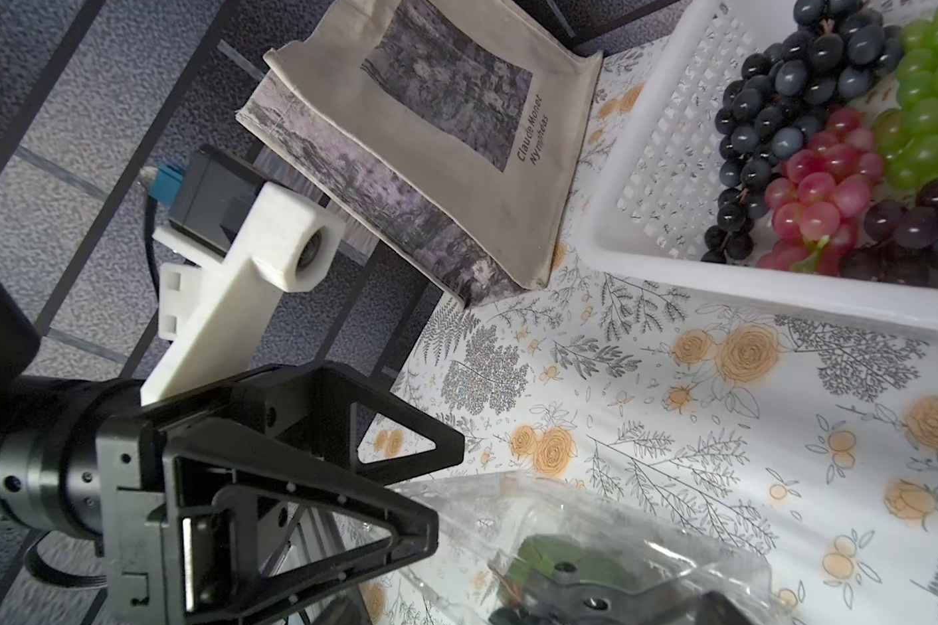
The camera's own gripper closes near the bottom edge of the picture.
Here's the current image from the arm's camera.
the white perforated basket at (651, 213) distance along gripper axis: 27.1 cm
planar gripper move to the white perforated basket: right: 9.1 cm and up: 3.5 cm
